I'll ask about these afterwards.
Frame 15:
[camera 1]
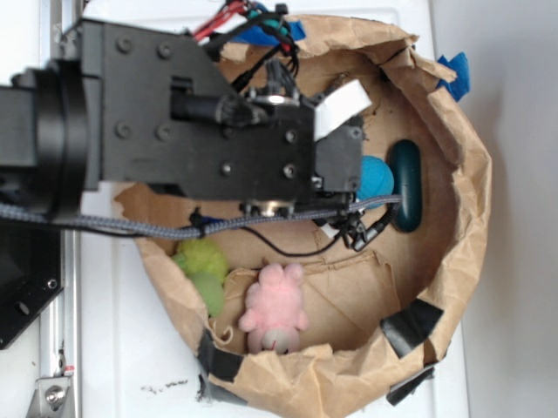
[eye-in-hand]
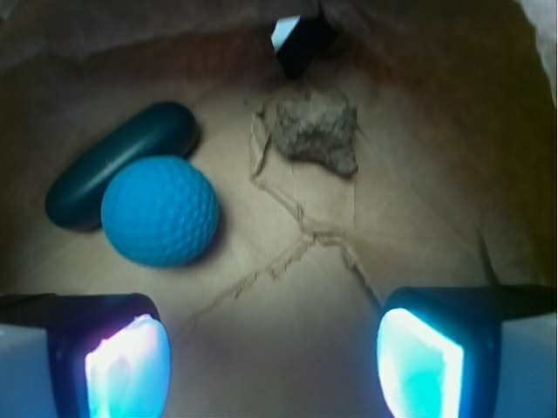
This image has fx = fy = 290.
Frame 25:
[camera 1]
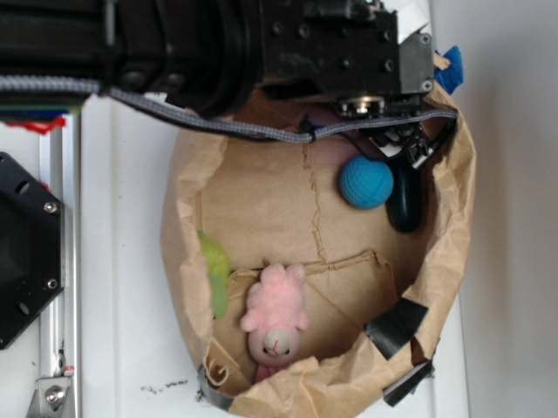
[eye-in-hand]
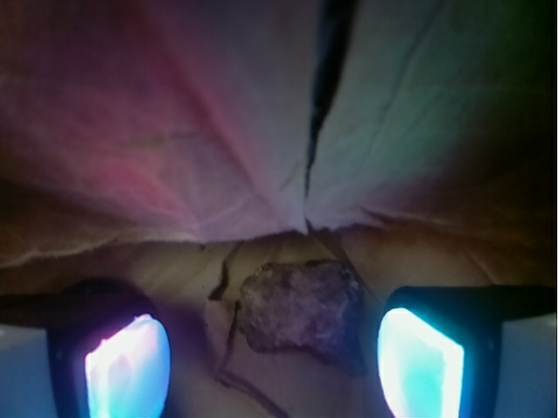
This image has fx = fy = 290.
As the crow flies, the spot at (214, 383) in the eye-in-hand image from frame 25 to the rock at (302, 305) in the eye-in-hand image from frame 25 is 4 cm.
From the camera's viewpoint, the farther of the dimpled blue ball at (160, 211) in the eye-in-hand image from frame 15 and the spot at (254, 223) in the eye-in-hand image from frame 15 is the spot at (254, 223) in the eye-in-hand image from frame 15.
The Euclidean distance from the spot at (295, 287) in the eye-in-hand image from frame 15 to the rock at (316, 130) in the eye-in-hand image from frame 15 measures 6 cm.
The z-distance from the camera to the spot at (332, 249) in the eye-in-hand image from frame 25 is 10 cm.
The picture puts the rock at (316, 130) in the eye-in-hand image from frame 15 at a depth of 11 cm.
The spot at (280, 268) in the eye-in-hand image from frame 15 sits 12 cm from the camera.
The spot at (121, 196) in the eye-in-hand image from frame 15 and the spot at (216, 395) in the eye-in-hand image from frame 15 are 8 cm apart.
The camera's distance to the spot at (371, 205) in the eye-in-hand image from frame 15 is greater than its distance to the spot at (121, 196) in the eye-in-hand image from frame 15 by 4 cm.
